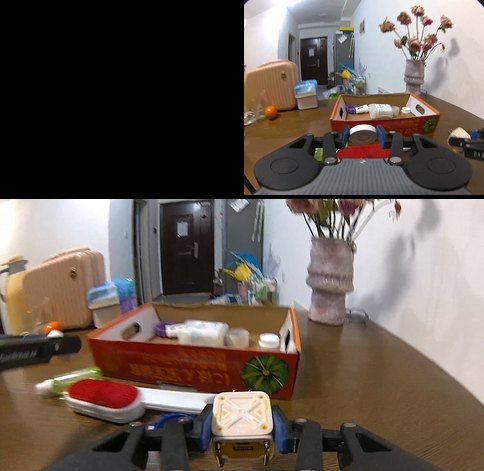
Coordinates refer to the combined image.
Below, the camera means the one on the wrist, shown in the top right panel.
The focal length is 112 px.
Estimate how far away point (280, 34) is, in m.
1.786
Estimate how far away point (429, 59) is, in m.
0.706
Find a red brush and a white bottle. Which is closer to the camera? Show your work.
Red brush: at (364, 151), depth ≈ 22.3 cm
White bottle: at (380, 111), depth ≈ 39.7 cm
Compare the depths: 22.3 < 39.7
Closer to the camera: red brush
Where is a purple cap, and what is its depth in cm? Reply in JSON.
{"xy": [351, 108], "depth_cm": 45.9}
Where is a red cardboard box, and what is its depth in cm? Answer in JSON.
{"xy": [393, 125], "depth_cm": 28.3}
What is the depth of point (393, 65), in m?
1.242
